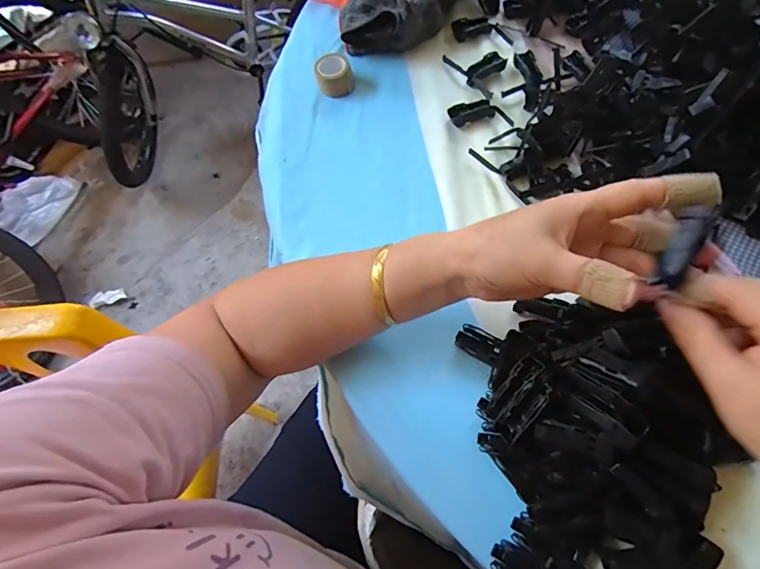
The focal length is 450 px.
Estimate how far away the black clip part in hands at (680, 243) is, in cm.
23.7
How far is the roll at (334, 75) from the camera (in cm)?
47.0
